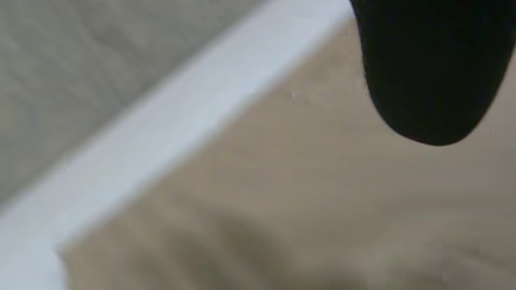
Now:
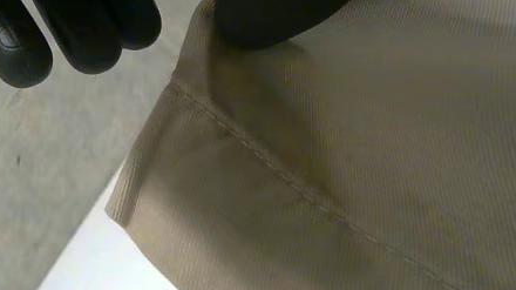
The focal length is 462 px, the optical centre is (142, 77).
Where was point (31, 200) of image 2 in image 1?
out of view
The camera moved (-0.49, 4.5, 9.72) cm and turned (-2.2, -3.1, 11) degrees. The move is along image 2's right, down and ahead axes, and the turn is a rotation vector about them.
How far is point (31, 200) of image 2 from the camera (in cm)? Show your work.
Match in image 1: out of view, so can't triangulate
Depth by eye ≈ 54.5 cm
